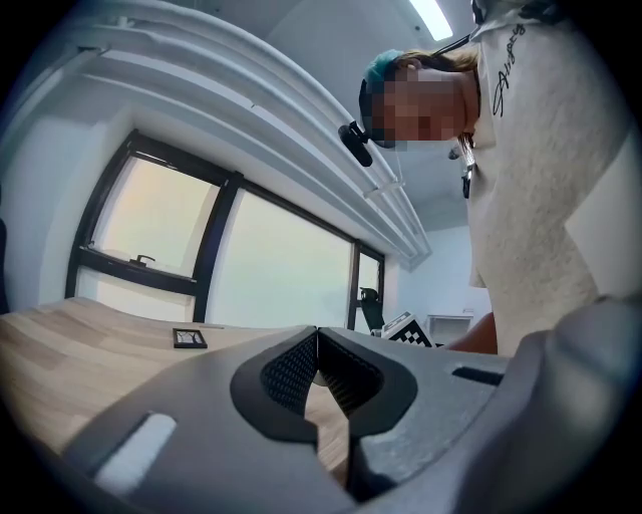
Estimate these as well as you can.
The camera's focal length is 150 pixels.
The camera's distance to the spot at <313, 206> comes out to 5 ft.
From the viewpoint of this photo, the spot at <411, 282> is 9 ft away.
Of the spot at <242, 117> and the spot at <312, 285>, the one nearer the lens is the spot at <242, 117>.
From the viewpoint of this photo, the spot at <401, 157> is 7 ft away.
